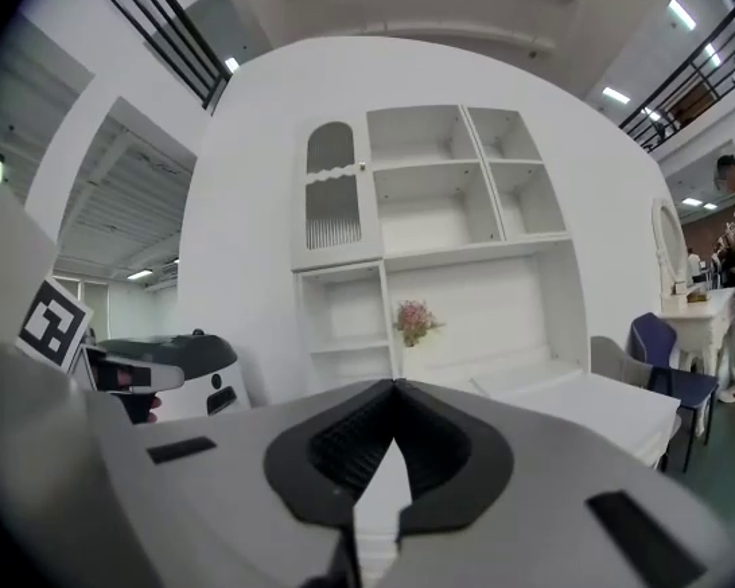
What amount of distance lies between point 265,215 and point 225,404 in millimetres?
849

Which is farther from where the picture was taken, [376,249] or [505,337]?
[505,337]

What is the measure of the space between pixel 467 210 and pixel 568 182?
0.696 m

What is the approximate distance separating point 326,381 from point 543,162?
1.189 m

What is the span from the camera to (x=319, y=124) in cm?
67.1

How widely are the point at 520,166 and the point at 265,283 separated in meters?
1.206

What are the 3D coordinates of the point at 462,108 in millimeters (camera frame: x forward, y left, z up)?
(593, -368, 767)

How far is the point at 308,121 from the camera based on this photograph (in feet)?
2.238

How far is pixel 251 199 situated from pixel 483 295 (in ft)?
4.134

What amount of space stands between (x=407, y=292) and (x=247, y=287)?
77.1 centimetres

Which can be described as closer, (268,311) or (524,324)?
(524,324)

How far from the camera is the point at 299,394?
877 mm

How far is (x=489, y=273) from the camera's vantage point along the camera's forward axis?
78.5cm

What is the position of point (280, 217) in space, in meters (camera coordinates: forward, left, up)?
(0.938, 0.432, 0.370)

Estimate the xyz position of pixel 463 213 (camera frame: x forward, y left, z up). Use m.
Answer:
(0.808, -0.426, 0.364)

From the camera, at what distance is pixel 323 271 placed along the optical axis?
633 mm

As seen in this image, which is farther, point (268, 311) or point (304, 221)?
point (268, 311)

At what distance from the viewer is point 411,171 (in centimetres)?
64.1

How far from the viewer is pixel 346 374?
0.842 m

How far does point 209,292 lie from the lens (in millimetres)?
1001

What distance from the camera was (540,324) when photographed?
2.377 feet
